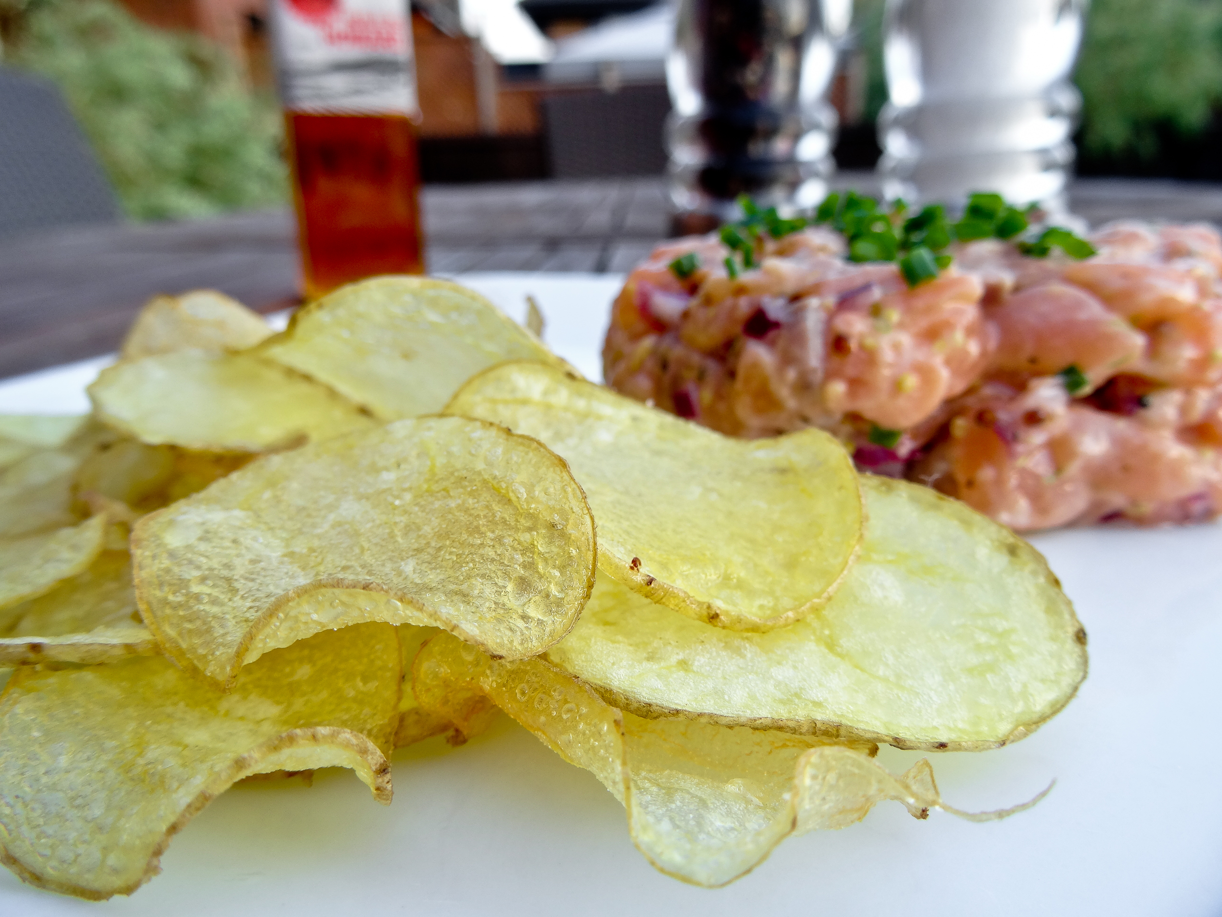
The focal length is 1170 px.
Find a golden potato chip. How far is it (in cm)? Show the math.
Location: (682, 766)
Opposite edges: (413, 682), (1029, 805)
Apparent span = √((1029 - 413)² + (805 - 682)²) = 628 px
Real span ≈ 7.3 cm
Distance = focal length × real span / apparent span = 1170 × 7.3 / 628 = 13.6 cm
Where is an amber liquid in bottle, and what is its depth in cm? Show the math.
Location: (356, 197)
Opposite edges: (346, 114), (360, 278)
Apparent span = √((360 - 346)² + (278 - 114)²) = 165 px
Real span ≈ 4.2 cm
Distance = focal length × real span / apparent span = 1170 × 4.2 / 165 = 29.8 cm
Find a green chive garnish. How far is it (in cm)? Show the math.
Location: (1057, 242)
Opposite edges: (1018, 243), (1094, 246)
Apparent span = √((1094 - 1018)² + (246 - 243)²) = 76 px
Real span ≈ 1.2 cm
Distance = focal length × real span / apparent span = 1170 × 1.2 / 76 = 18.5 cm
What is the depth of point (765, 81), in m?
0.362
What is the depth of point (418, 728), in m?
0.145
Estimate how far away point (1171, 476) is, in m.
0.186
